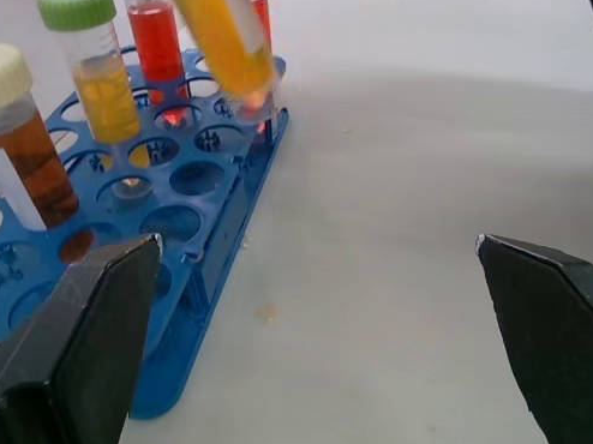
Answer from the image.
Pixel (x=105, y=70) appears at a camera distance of 0.22 m.
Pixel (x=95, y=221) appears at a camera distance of 0.21 m.
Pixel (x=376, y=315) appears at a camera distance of 0.23 m.
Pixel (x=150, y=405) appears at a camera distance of 0.19 m.
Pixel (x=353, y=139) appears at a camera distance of 0.33 m.
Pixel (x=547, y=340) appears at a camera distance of 0.08 m.
